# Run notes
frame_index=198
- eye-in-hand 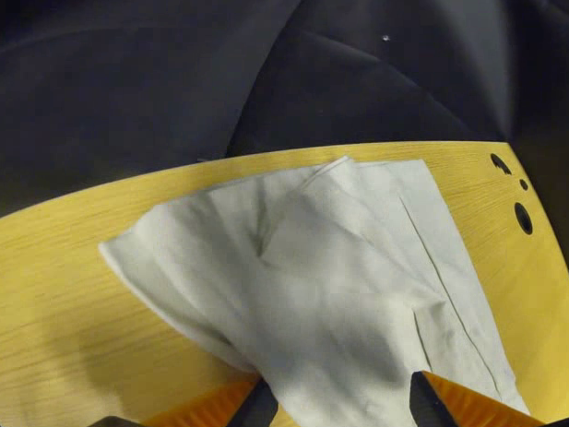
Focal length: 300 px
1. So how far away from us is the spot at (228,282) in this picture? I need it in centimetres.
14.1 centimetres
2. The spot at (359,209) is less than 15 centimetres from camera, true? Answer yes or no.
no
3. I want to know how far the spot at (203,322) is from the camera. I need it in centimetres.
12.9 centimetres
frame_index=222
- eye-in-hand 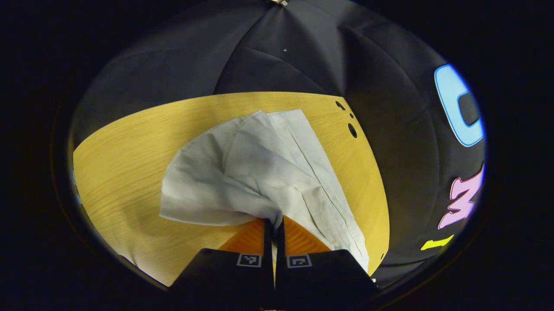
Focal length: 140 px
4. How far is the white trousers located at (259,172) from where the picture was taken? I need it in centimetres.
13.9 centimetres
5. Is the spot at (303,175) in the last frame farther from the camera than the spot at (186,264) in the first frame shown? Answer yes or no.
yes
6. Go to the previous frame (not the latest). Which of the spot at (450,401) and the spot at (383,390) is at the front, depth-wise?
the spot at (450,401)
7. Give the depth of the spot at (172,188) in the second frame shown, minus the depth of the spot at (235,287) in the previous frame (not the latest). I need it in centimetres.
-5.4 centimetres
